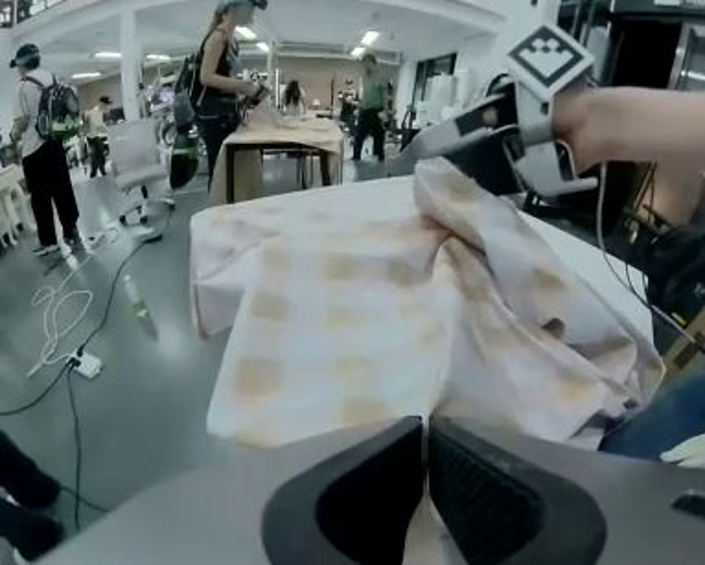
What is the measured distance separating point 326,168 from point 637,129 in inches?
61.32

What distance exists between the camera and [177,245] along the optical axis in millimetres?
2041

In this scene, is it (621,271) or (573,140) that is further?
(621,271)

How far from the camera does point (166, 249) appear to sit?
6.541ft

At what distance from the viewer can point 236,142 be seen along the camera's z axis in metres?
1.391

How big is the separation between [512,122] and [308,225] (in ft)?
1.244

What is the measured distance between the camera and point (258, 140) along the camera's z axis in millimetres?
1393

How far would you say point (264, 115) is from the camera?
65.42 inches

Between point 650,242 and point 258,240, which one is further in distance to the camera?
point 650,242

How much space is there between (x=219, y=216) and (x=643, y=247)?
6.016 feet

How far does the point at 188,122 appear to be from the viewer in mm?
1567

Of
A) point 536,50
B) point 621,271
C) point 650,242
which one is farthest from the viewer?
point 650,242

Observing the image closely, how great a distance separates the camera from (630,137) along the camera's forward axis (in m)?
0.143

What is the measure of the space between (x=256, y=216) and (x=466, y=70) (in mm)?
4830

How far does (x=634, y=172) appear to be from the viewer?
1.706m

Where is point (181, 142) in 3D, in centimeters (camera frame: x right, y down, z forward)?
(-114.3, -88.6, 164.4)

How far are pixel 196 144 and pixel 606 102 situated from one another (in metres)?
2.115

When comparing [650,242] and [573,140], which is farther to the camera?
[650,242]

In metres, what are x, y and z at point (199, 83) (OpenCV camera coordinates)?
(-0.967, -1.162, 1.430)

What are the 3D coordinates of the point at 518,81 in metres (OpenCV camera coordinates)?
(0.134, -0.178, 0.181)

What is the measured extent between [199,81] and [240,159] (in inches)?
21.76

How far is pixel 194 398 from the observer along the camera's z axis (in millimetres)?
1048

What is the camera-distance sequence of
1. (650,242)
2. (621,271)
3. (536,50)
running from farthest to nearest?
(650,242), (621,271), (536,50)
